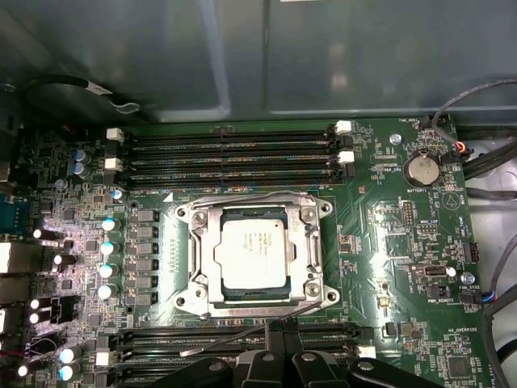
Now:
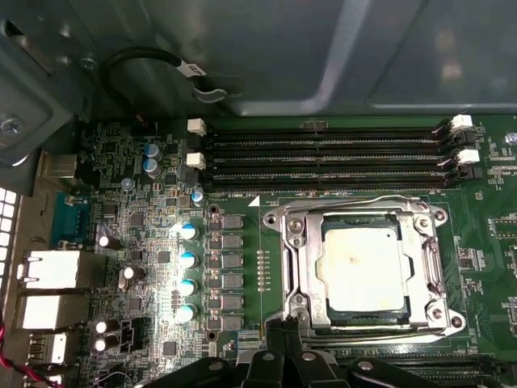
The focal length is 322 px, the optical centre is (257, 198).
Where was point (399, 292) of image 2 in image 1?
[282, 272]
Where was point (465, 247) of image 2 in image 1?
[346, 234]
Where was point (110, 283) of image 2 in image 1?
[46, 268]
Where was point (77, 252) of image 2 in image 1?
[9, 244]
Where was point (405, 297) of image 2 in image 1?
[288, 277]
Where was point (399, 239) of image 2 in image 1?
[286, 228]
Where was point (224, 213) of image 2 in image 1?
[142, 208]
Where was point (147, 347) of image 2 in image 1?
[76, 319]
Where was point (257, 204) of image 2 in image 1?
[170, 199]
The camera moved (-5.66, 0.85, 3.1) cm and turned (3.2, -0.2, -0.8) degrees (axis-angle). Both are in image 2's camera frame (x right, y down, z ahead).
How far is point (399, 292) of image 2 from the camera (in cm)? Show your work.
In image 1: (282, 272)
Lens distortion: small
With the camera's turn undone = (282, 272) rotated by (-3.2, 0.2, 0.8) degrees = (282, 292)
Parallax in x = 282 − 399 = -117 px
Pixels from centre = 282 − 257 = 25 px
Depth = (focal length × move right − pixels from centre × move ahead) / parallax = (322 × (-5.66) − 25 × 3.1) / (-117) = (-1822.52 − 77.5) / (-117) = -1900.02 / (-117) = 16.2 cm
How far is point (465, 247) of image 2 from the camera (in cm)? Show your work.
In image 1: (346, 234)
Lens distortion: small
With the camera's turn undone = (346, 234) rotated by (-3.2, 0.2, 0.8) degrees = (347, 254)
Parallax in x = 347 − 465 = -118 px
Pixels from centre = 347 − 257 = 90 px
Depth = (focal length × move right − pixels from centre × move ahead) / parallax = (322 × (-5.66) − 90 × 3.1) / (-118) = (-1822.52 − 279) / (-118) = -2101.52 / (-118) = 17.8 cm
